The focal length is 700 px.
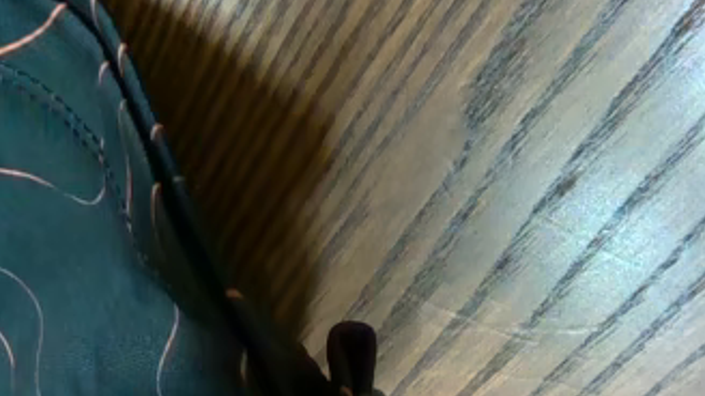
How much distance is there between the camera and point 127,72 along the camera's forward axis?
0.344 feet

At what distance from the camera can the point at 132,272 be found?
0.388 feet

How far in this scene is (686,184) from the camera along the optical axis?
0.365 feet

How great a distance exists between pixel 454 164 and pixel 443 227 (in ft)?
0.040

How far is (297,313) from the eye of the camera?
13.5 cm

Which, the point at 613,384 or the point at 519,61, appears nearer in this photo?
the point at 519,61

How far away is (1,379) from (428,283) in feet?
0.280

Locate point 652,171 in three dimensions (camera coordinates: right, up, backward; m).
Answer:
(0.047, 0.004, -0.111)

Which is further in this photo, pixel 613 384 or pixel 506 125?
pixel 613 384

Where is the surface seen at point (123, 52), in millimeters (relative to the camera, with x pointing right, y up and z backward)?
(-35, 22, -104)

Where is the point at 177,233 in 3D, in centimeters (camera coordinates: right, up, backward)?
(-2.9, -0.6, -11.5)

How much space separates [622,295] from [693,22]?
49mm

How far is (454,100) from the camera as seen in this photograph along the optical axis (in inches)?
4.27

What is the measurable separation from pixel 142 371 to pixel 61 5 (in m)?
0.066

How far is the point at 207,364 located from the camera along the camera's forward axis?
12.6cm

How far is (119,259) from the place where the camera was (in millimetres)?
117

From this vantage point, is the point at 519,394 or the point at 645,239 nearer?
the point at 645,239

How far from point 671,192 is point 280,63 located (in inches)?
2.58

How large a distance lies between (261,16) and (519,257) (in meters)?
0.060

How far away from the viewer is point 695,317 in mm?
125

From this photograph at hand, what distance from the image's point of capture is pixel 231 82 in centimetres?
11.1
